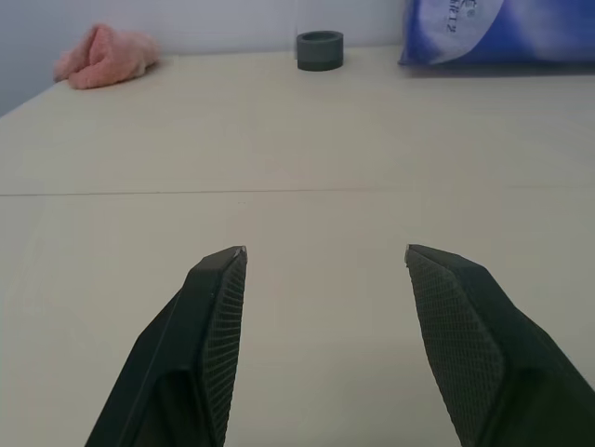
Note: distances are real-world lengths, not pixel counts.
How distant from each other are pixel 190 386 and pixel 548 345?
0.06 meters

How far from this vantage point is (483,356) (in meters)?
0.06

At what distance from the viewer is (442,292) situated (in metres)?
0.08

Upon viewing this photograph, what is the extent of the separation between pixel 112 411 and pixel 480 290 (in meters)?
0.07

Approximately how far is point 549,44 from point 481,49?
6.7 centimetres

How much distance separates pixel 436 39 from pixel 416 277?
1.270ft

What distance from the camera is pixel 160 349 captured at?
0.06 meters

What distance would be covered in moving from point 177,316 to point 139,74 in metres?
0.53

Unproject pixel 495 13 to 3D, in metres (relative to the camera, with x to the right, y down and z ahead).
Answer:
(0.206, -0.223, 0.378)

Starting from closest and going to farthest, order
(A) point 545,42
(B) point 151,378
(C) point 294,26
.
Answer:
(B) point 151,378 < (A) point 545,42 < (C) point 294,26

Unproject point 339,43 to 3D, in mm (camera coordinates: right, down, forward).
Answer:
(51, -231, 460)

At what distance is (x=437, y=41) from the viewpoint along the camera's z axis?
39.4 cm

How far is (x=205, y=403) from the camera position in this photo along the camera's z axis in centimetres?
6.3

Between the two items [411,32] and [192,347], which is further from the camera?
[411,32]

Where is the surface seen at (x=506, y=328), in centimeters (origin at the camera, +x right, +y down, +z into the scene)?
(3.5, 1.8, 6.2)

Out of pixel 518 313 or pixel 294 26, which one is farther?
pixel 294 26

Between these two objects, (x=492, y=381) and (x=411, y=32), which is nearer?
(x=492, y=381)

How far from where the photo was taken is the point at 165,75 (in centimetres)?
50.2

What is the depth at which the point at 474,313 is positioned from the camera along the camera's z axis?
66mm

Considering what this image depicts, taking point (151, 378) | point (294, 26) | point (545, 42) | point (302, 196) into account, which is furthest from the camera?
point (294, 26)

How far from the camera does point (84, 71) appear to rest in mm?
479

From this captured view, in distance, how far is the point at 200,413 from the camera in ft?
0.21

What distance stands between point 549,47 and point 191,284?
46.0 centimetres
